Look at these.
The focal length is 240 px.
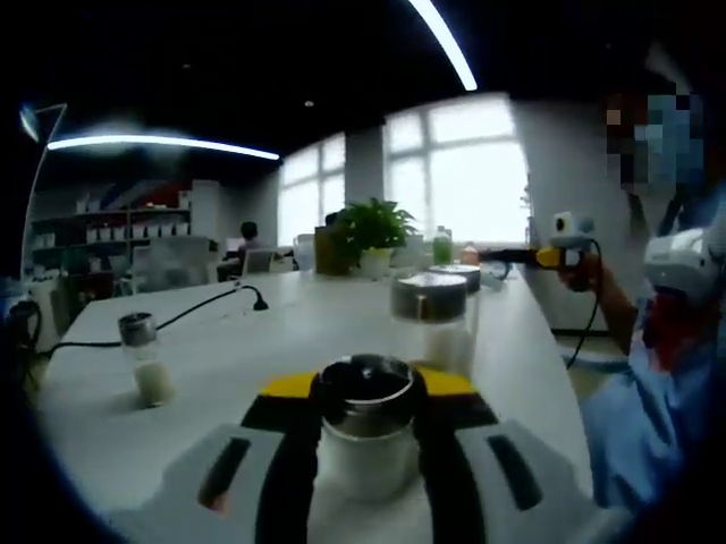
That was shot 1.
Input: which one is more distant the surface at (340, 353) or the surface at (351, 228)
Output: The surface at (351, 228) is further.
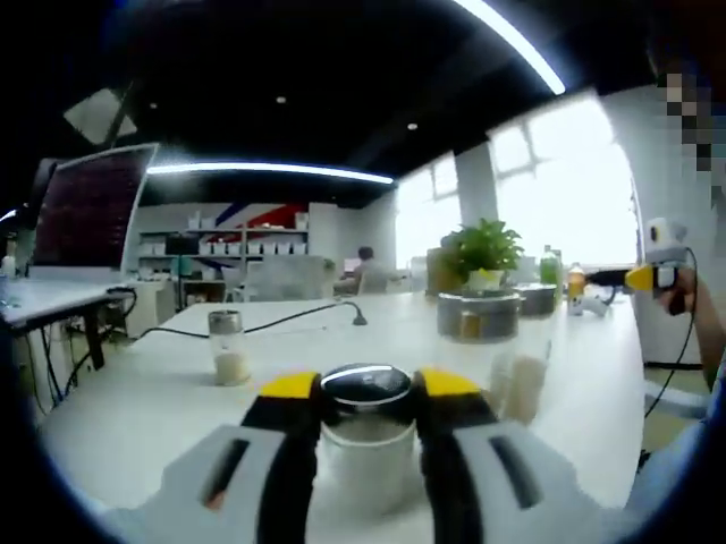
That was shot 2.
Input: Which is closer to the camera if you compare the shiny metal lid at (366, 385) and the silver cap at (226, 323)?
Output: the shiny metal lid
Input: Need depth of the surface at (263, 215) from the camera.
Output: The depth is 194.6 inches.
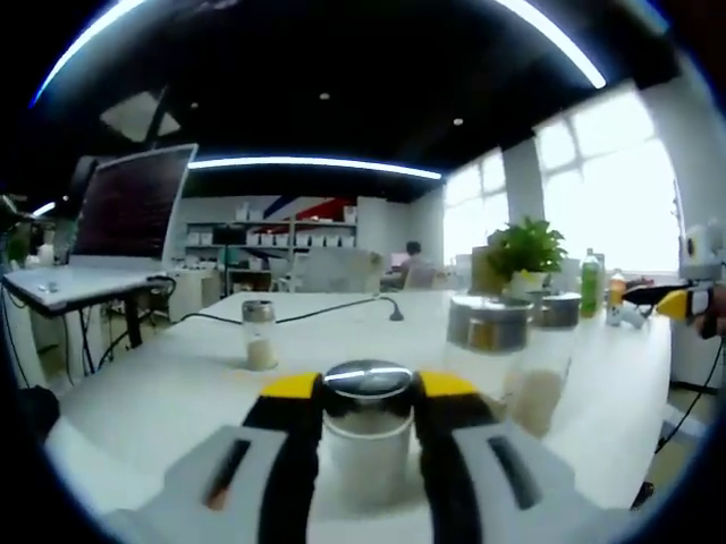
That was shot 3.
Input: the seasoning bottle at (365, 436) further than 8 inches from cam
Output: Nope
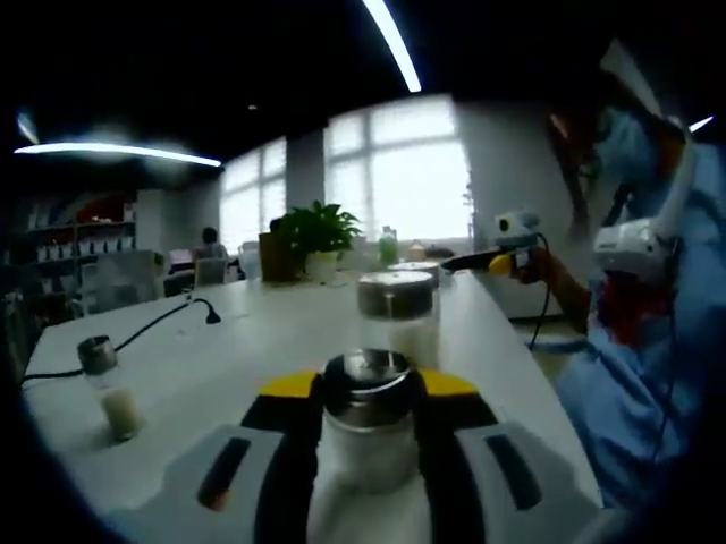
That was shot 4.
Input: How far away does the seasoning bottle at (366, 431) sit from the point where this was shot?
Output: About 3.6 inches from the camera.
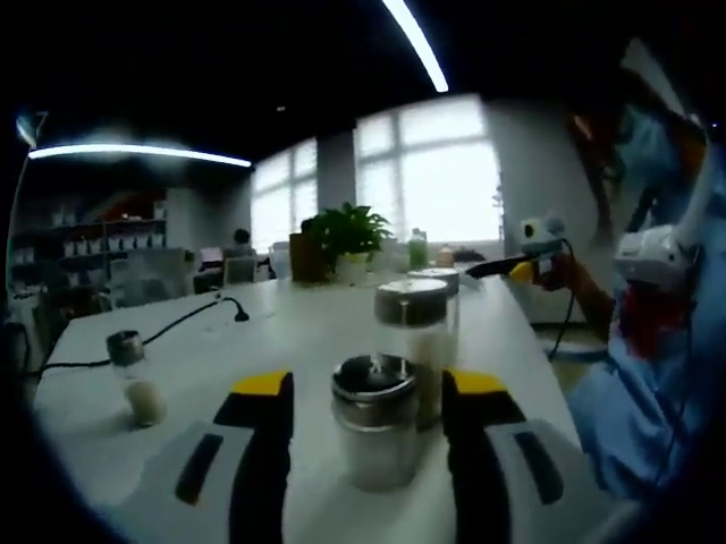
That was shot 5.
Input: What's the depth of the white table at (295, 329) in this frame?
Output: Its depth is about 17.7 inches.
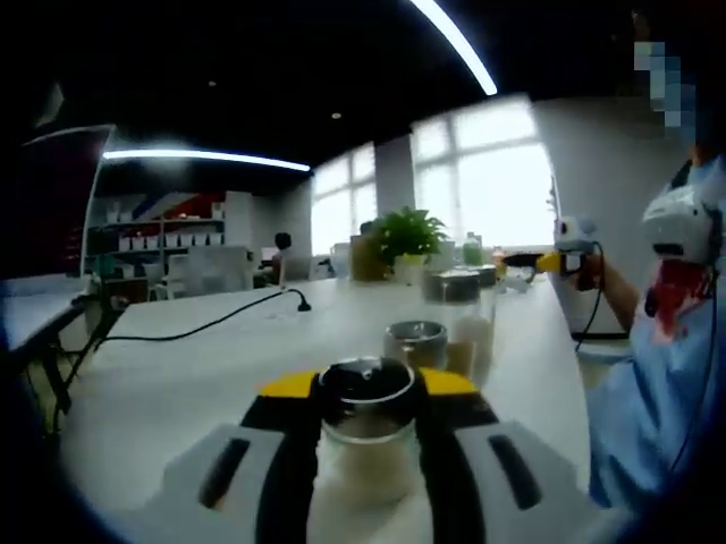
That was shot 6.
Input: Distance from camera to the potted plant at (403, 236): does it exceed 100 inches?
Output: Nope
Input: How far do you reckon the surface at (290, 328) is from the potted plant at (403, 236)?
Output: Straight line: 30.0 inches.
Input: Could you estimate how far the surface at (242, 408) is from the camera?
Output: The surface at (242, 408) sits about 7.1 inches away.
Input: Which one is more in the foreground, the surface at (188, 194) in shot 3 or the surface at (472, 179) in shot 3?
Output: The surface at (472, 179) in shot 3 is nearer.
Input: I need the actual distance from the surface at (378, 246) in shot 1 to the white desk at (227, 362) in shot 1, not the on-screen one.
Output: Looks like 34.7 inches.
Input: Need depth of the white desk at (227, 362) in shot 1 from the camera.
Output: About 10.2 inches from the camera.
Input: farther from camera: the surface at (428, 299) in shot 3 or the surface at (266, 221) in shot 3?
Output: The surface at (266, 221) in shot 3 lies farther out.
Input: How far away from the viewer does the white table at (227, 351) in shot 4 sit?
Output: The white table at (227, 351) in shot 4 sits about 12.2 inches away.
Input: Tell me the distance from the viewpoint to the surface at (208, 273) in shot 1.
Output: The surface at (208, 273) in shot 1 sits about 48.7 inches away.
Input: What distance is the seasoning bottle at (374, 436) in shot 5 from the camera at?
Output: About 3.8 inches.
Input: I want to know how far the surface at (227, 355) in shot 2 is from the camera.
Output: The surface at (227, 355) in shot 2 sits about 9.1 inches away.
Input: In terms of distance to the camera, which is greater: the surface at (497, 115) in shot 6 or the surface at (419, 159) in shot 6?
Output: The surface at (419, 159) in shot 6 is the more distant one.
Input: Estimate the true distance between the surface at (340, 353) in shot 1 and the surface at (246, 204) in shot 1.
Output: They're about 223.3 inches apart.
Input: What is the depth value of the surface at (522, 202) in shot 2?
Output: 87.5 inches or so.
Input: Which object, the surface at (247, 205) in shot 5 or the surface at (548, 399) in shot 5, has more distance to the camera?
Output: The surface at (247, 205) in shot 5 is deeper.
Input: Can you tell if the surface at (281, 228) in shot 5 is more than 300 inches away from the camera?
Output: Nope
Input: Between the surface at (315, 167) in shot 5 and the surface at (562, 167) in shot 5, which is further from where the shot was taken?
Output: It's the surface at (315, 167) in shot 5.
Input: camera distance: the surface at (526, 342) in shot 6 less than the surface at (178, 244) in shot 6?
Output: Yep
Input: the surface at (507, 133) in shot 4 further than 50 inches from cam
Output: Yep
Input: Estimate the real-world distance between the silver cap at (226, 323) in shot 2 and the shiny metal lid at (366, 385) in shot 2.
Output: I get 8.7 inches.
